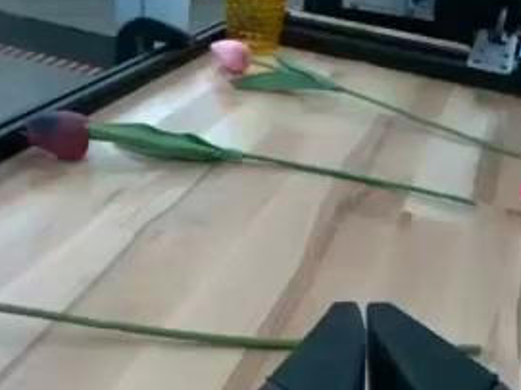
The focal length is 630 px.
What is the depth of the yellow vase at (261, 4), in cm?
70.3
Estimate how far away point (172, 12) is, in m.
3.14
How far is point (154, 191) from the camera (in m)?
0.42
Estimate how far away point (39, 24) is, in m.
3.33
